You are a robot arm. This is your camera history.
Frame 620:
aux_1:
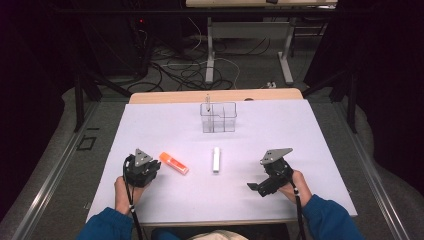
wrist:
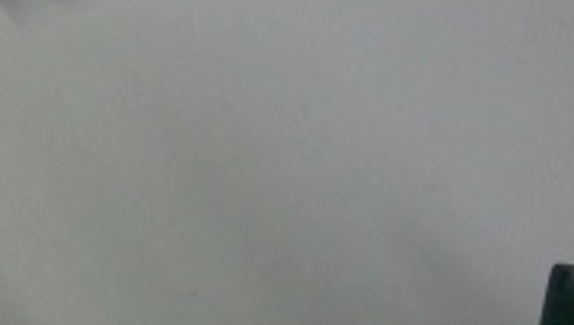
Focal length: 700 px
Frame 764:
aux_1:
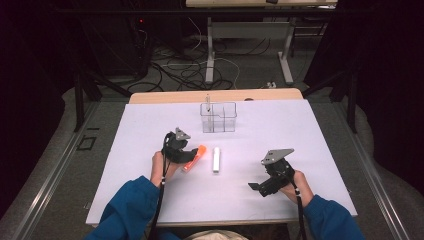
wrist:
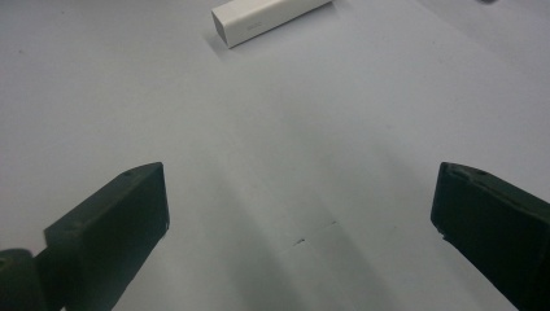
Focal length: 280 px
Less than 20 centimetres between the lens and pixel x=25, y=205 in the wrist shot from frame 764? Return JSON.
{"value": true}
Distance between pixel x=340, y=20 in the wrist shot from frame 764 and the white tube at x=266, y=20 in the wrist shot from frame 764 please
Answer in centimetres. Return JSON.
{"value_cm": 5.4}
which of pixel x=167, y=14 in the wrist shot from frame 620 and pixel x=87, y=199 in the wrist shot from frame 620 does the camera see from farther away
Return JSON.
{"value": "pixel x=167, y=14 in the wrist shot from frame 620"}
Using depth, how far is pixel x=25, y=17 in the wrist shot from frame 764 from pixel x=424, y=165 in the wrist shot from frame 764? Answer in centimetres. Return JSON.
{"value_cm": 28.7}
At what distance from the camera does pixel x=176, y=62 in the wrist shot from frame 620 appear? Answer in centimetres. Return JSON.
{"value_cm": 17.7}
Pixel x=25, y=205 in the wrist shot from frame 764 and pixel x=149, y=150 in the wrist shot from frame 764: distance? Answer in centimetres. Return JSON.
{"value_cm": 6.6}
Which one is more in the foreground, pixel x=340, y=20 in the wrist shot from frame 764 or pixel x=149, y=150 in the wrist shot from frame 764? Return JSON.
{"value": "pixel x=149, y=150 in the wrist shot from frame 764"}
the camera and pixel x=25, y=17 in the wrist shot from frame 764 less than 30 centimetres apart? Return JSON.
{"value": true}
